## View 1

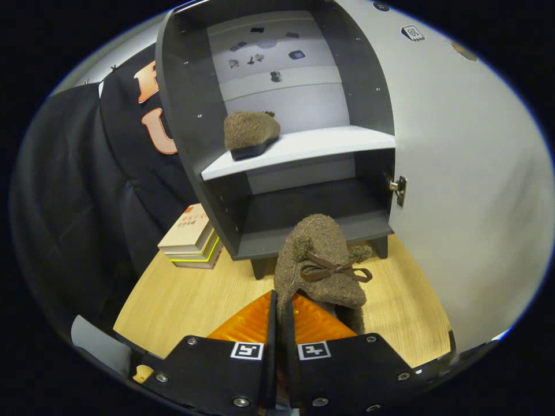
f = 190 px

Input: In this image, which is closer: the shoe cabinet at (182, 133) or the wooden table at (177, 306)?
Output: The shoe cabinet is closer.
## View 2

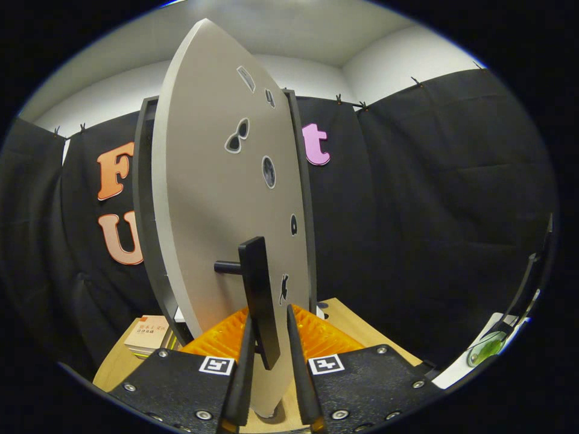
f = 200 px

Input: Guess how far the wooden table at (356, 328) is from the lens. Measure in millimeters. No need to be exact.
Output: Approximately 625 millimetres.
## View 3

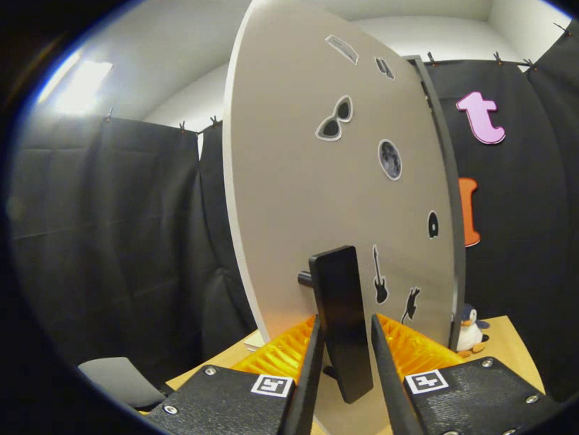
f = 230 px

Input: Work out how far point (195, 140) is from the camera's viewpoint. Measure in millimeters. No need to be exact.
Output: I'd say 1418 millimetres.
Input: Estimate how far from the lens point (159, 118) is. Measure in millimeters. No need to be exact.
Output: 2251 millimetres or so.
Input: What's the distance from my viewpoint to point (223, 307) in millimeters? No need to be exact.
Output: Its depth is about 1232 millimetres.
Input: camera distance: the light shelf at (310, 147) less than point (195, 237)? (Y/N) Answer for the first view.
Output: Y
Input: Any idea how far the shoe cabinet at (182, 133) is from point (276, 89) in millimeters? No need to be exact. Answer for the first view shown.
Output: Best guess: 332 millimetres.
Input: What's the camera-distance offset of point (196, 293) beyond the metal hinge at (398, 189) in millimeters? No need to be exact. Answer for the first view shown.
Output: About 149 millimetres further away.
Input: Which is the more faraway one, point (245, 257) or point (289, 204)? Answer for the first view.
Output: Point (289, 204) is further.
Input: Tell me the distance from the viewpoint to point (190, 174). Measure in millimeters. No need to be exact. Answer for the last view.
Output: 1349 millimetres or so.
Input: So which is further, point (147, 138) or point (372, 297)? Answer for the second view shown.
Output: Point (372, 297), I'd say.
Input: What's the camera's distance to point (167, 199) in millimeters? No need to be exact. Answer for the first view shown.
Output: Its depth is about 939 millimetres.
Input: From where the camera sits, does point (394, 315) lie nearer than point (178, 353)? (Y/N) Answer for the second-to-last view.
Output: N
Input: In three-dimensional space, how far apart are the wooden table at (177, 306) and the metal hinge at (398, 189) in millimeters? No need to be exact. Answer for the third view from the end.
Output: Somewhere around 596 millimetres.
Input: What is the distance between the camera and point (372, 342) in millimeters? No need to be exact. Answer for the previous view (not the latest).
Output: The camera is 516 millimetres from point (372, 342).
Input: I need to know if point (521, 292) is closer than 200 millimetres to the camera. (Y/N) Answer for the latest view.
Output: N
